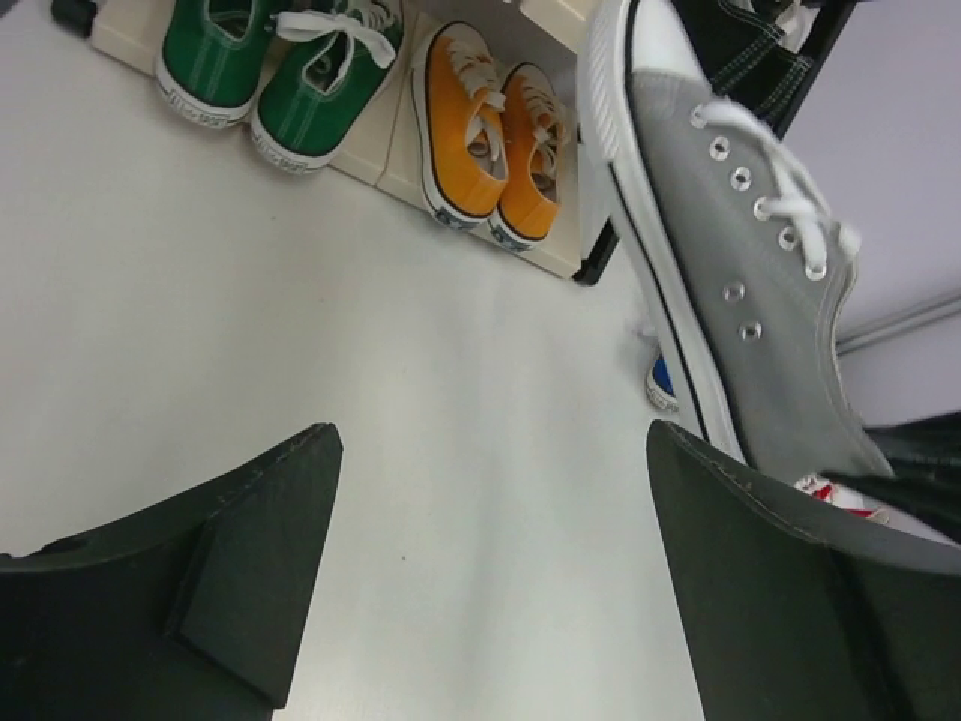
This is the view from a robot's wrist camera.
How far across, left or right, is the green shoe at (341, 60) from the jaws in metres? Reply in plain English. With respect to the gripper tips, the lateral displacement of the green shoe at (341, 60) is 0.121 meters to the left.
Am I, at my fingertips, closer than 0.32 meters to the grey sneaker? yes
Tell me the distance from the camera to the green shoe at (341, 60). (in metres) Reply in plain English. Seen from the camera, the green shoe at (341, 60) lies at a depth of 0.460 meters.
